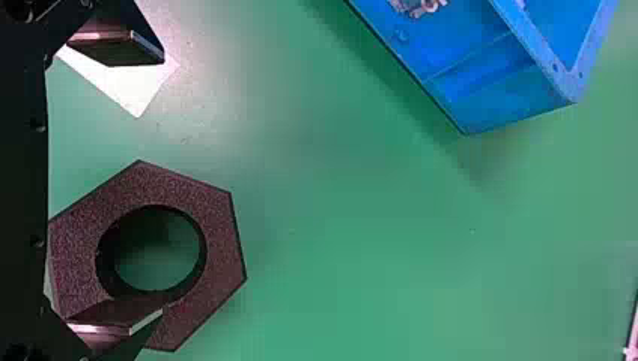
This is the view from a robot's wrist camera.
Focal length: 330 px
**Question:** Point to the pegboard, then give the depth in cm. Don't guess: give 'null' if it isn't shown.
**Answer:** null

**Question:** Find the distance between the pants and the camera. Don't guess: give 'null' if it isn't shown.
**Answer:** null

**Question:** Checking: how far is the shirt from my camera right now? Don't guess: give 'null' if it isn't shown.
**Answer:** null

**Question:** distance between the spot at (340, 77) and the nut at (220, 241)? Don't guess: give 'null' if it isn't shown.
**Answer:** Straight line: 17.7 centimetres.

